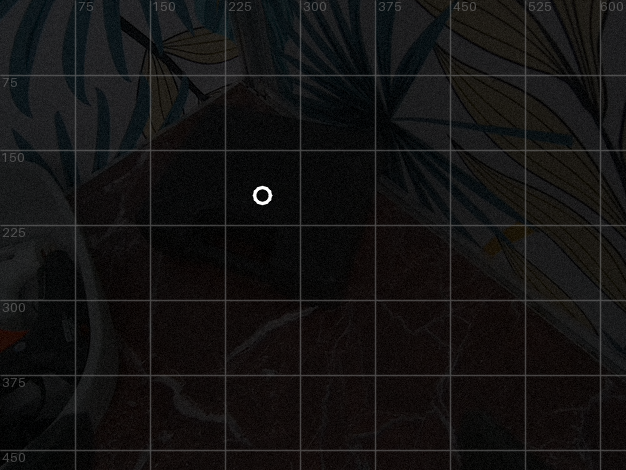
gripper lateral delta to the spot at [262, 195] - left by 14 mm
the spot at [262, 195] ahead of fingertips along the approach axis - 307 mm
